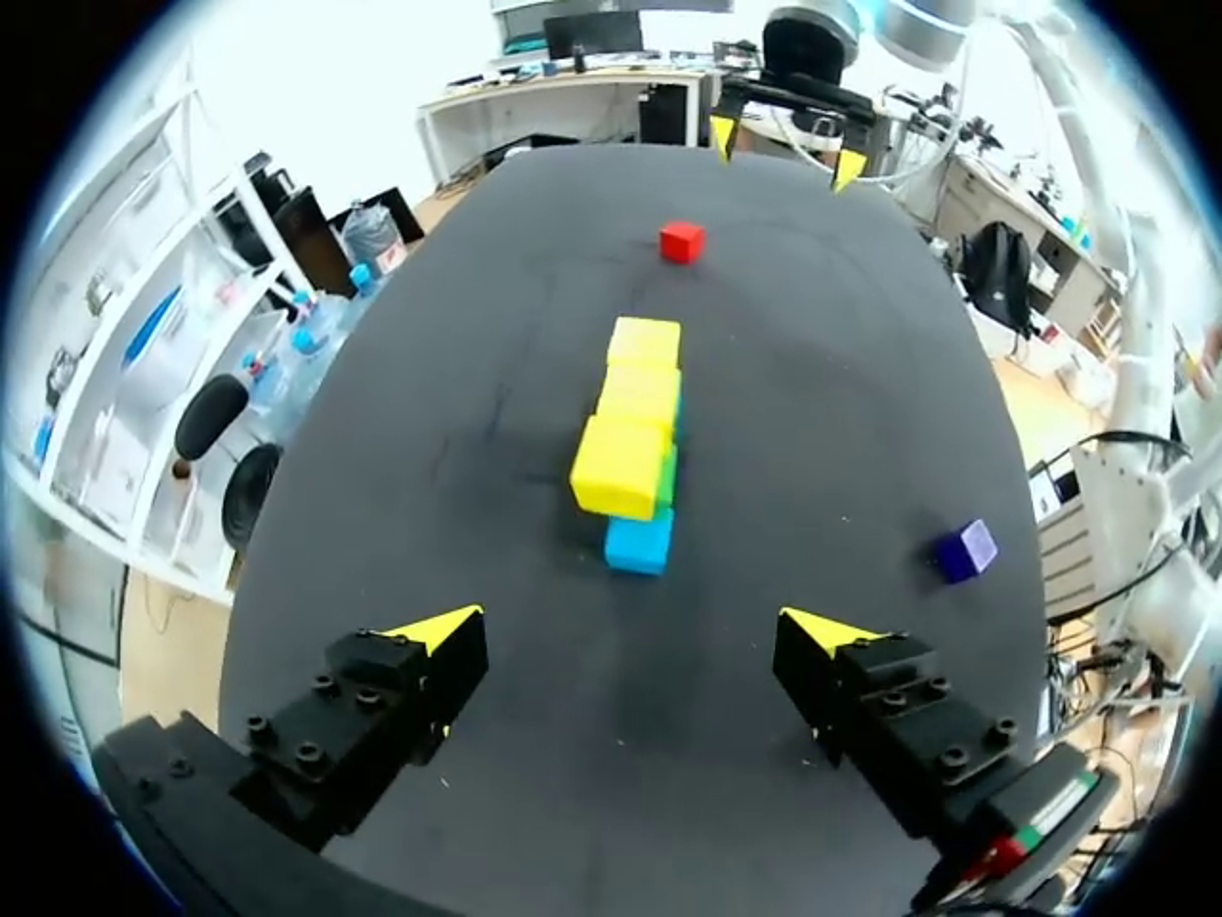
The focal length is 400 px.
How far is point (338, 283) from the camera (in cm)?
127.7
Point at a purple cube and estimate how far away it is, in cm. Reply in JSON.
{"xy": [965, 553], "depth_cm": 18.5}
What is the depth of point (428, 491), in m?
0.250
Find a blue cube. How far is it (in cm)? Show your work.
Pixel: (638, 545)
Opposite edges: (606, 541), (669, 541)
Size in the image = 669 - 606 = 63 px
Real size ≈ 3.2 cm
Depth = focal length · real size / size in the image = 400 · 3.2 / 63 = 20.3 cm
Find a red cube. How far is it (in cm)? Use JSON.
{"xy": [680, 239], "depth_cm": 32.5}
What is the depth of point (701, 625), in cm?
20.7
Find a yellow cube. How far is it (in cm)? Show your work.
Pixel: (621, 453)
Opposite edges: (607, 513), (629, 419)
Size in the image = √((629 - 607)² + (513 - 419)²) = 97 px
Real size ≈ 3.9 cm
Depth = focal length · real size / size in the image = 400 · 3.9 / 97 = 16.1 cm
